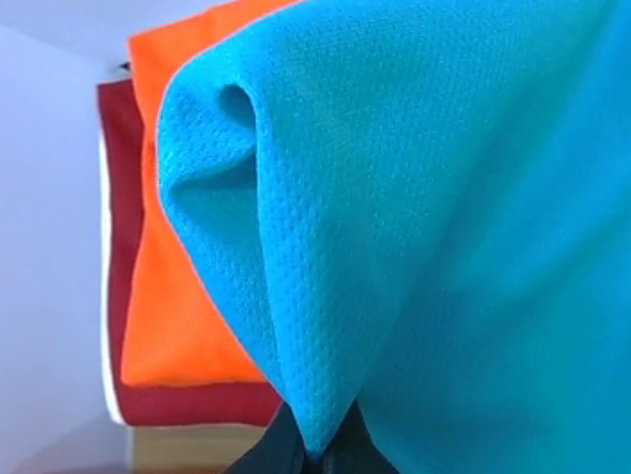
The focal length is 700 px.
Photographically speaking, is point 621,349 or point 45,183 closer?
point 621,349

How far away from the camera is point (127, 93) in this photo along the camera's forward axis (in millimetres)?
447

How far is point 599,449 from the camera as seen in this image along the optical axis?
0.20 meters

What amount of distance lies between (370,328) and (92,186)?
505 mm

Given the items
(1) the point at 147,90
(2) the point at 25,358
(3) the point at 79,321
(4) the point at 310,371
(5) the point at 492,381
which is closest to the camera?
(4) the point at 310,371

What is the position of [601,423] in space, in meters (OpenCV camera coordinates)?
(0.084, 0.054, 0.196)

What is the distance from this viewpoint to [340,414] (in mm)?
104

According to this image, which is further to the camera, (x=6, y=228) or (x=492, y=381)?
(x=6, y=228)

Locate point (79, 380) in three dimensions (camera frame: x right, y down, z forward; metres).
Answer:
(-0.181, 0.110, 0.538)

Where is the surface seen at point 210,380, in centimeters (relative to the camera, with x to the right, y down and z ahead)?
(-5.2, 7.1, 34.4)

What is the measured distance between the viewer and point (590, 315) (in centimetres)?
19.6

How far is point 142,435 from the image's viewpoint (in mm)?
511

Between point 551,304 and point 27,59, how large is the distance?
480 millimetres

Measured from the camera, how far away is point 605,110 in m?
0.20

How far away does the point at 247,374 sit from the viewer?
1.083ft

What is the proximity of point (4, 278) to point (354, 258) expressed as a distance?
463mm

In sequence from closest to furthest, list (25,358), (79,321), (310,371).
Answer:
(310,371) → (25,358) → (79,321)

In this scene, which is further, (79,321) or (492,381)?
(79,321)

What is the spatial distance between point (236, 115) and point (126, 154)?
35.0 cm

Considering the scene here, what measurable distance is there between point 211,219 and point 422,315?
0.208 ft

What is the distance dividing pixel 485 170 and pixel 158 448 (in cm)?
39.9

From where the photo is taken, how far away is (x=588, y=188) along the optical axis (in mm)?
194

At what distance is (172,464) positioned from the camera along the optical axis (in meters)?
0.48
